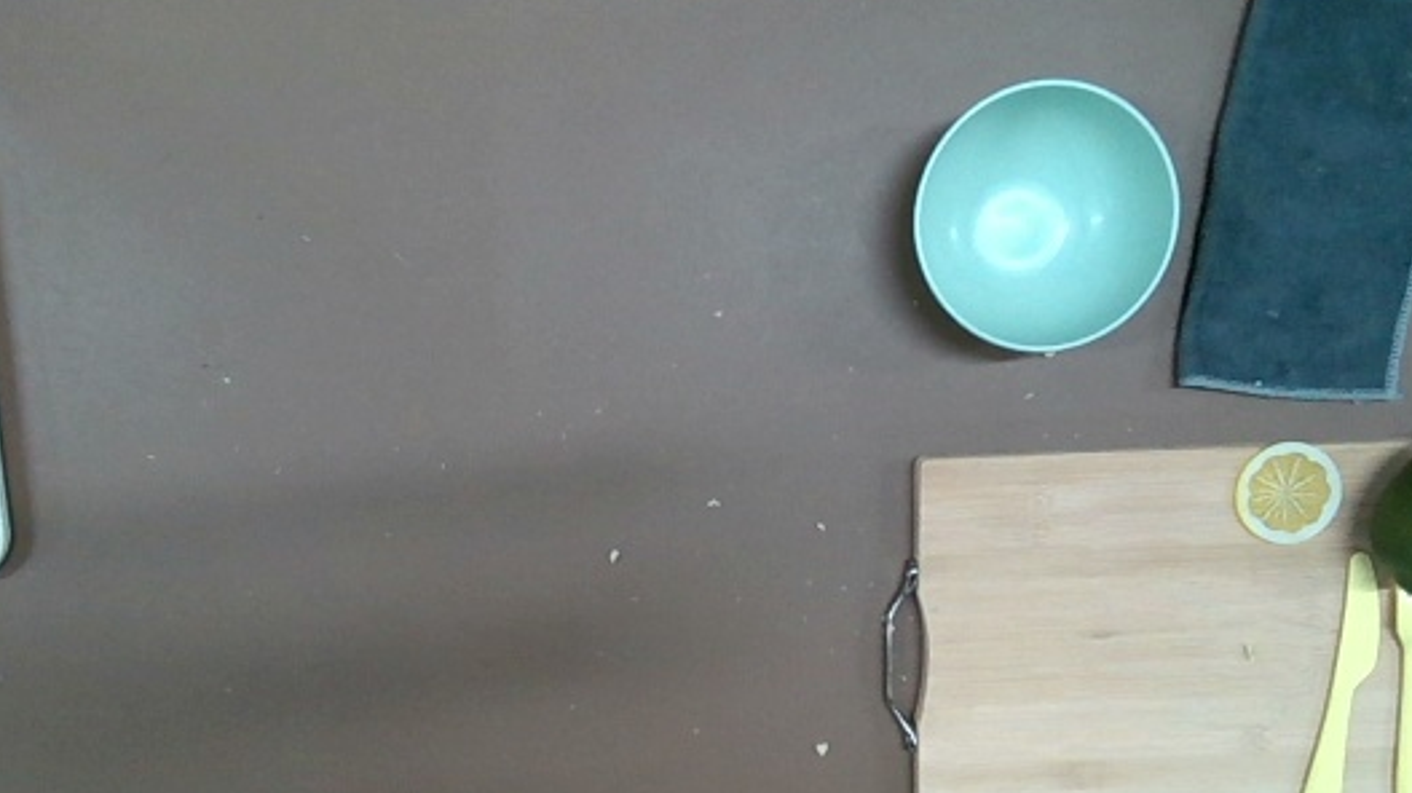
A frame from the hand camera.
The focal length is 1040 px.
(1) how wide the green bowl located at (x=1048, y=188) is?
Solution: I'd estimate 13.1 cm.
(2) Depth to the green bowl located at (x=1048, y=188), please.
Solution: Somewhere near 55.3 cm.
